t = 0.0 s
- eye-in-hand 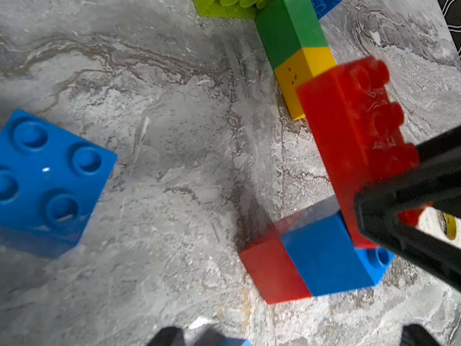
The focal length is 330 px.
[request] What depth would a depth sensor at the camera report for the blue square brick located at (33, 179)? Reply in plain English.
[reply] It's roughly 11.4 cm from the lens.
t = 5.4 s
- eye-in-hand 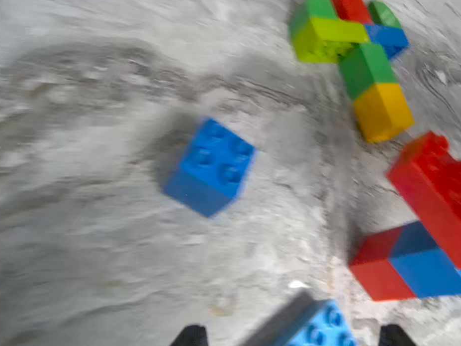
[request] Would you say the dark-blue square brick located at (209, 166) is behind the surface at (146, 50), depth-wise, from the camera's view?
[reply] No.
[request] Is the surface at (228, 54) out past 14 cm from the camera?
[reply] Yes.
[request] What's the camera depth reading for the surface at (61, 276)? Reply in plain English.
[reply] Around 16.7 cm.
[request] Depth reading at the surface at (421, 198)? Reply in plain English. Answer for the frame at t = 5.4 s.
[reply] It's about 15.5 cm away.
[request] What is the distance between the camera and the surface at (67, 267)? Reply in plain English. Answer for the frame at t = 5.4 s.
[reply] The depth is 16.9 cm.
